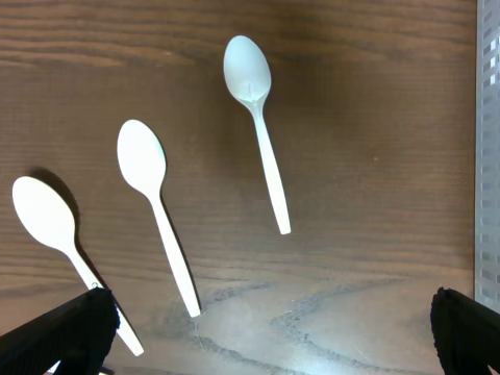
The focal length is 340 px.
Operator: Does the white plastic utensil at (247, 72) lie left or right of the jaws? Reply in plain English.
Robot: Left, I think.
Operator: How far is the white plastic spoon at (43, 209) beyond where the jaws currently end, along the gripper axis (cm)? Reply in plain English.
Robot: Around 16.3 cm to go.
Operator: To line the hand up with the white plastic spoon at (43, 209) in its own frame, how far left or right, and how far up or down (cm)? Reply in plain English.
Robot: Move 18.1 cm to the left and 6.2 cm down.
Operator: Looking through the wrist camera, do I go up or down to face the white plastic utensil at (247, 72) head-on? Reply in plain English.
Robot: Move up in the image.
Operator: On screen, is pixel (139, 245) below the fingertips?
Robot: No.
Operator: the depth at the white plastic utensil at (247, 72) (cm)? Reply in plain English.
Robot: About 27.8 cm from the camera.
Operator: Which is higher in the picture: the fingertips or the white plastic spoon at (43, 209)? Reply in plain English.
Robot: The white plastic spoon at (43, 209) is higher in the picture.
